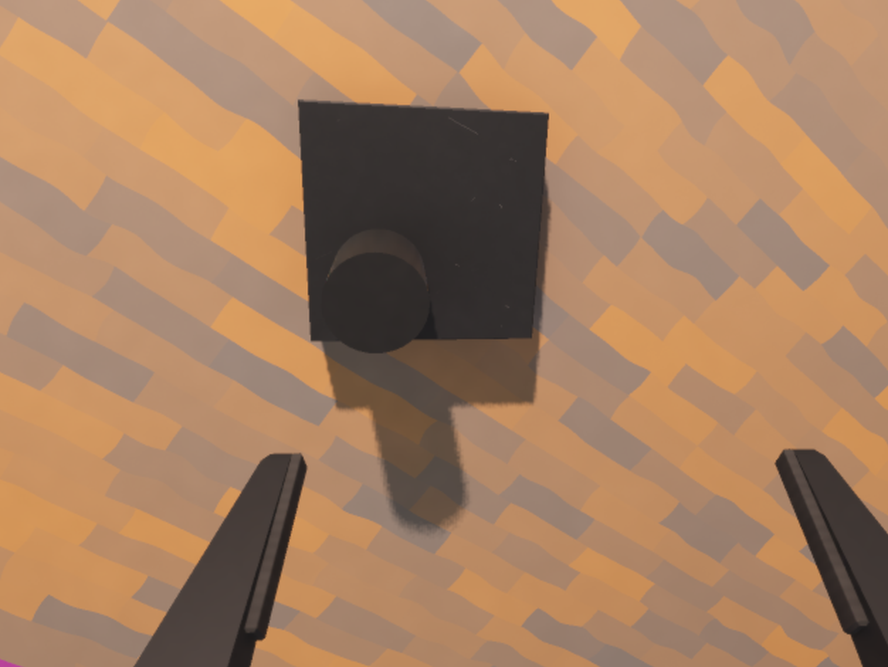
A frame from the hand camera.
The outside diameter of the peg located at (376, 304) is 1 in.
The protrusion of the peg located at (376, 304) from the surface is 1 in.
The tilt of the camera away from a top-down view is 22 deg.
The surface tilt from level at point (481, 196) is 0 deg.
